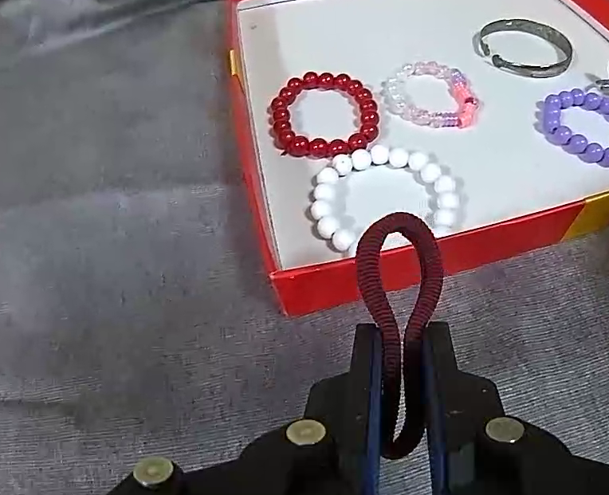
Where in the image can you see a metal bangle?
(523, 45)

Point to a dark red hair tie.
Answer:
(399,277)

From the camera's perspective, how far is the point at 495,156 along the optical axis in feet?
0.722

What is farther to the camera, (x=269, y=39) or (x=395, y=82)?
(x=269, y=39)

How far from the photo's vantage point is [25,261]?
221 millimetres

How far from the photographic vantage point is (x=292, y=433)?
0.085m

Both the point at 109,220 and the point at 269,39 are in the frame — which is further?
the point at 269,39

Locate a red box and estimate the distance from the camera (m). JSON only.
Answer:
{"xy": [587, 218], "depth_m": 0.179}

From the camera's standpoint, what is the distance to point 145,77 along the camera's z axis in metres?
0.308

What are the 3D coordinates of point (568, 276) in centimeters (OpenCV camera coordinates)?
(10.8, 1.4, 18.1)

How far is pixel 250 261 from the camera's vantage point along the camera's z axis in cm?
20.9

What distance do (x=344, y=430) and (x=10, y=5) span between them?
48.5 cm

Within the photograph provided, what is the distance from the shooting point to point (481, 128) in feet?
0.763

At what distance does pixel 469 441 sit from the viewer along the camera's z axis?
0.078 meters

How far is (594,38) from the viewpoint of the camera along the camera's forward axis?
28.1 centimetres

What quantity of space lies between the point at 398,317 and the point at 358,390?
3.41 inches

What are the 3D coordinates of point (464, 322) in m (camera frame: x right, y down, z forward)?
(0.060, 0.029, 0.177)

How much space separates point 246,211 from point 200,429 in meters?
0.102

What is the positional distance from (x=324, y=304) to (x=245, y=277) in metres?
0.038

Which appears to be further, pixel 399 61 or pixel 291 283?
pixel 399 61
